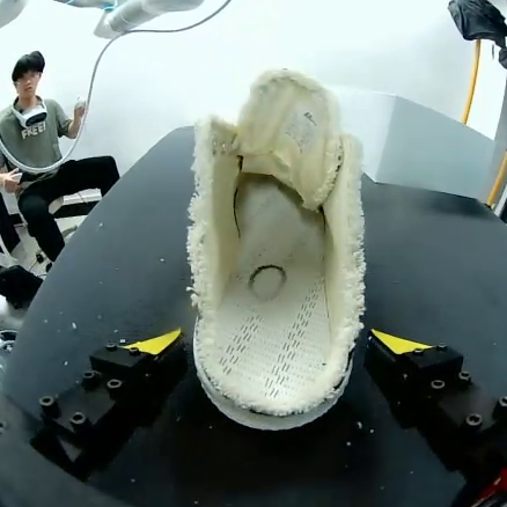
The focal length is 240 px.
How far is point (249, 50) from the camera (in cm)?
100.9
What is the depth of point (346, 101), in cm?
40.0
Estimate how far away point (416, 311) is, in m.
0.156
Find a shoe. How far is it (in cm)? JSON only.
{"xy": [276, 257], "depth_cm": 17.3}
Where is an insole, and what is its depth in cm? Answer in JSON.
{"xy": [271, 316], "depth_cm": 13.3}
